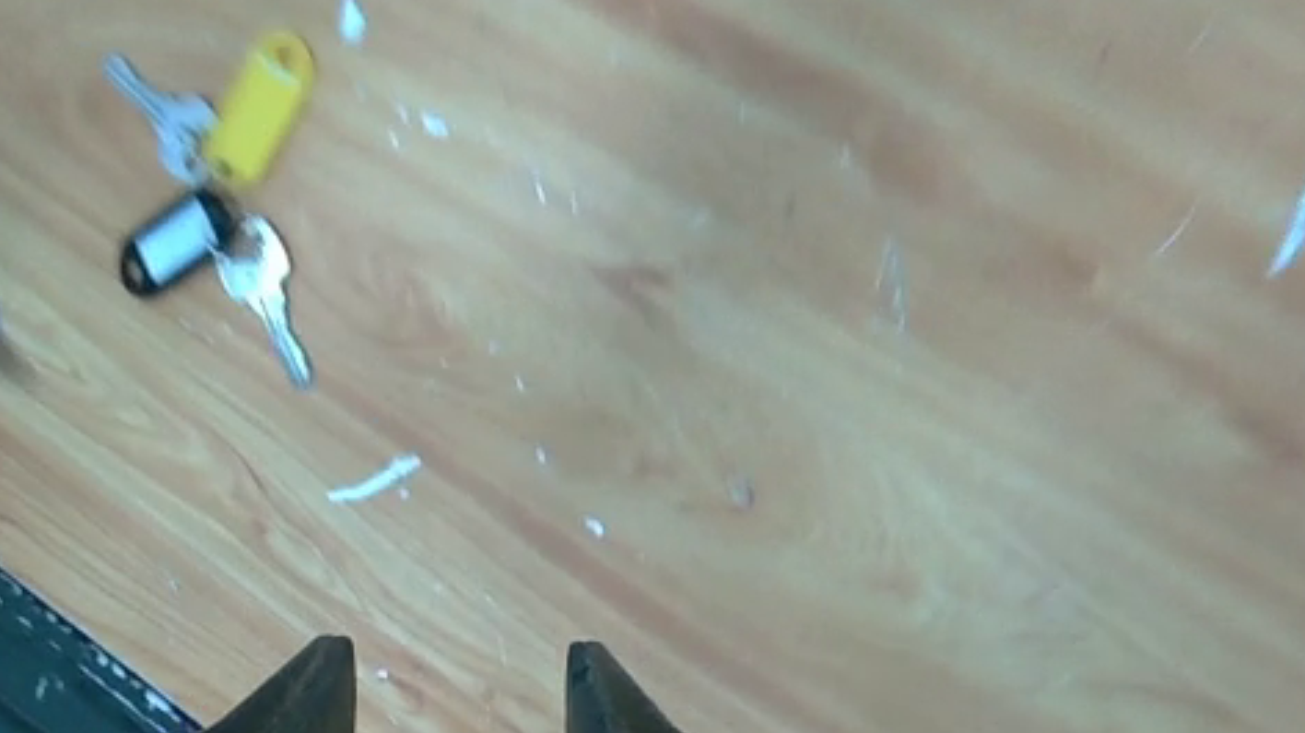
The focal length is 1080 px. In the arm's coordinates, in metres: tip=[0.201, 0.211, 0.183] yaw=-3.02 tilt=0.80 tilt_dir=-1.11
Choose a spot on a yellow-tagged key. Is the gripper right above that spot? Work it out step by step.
Yellow-tagged key: pixel (269, 92)
Spot straight below the gripper: (673, 528)
Gap right in the picture ≈ -0.123 m
Gap up in the picture ≈ 0.129 m
Picture right, in the arm's axes = (cos(yaw), sin(yaw)) = (cos(-3.02), sin(-3.02)) = (-0.993, -0.121)
Picture up, in the arm's axes = (-sin(yaw), cos(yaw)) = (0.121, -0.993)
Move = gap right × picture right + gap up × picture up = -0.123 × (-0.993, -0.121) + 0.129 × (0.121, -0.993) = (0.138, -0.113) m
Target = tip + move = (0.201, 0.211) + (0.138, -0.113) = (0.339, 0.098) m
Length of the move = √(0.138² + (-0.113)²) = 0.178 m
Lined up (within 0.02 m)? 0.178 ≥ 0.02, so no
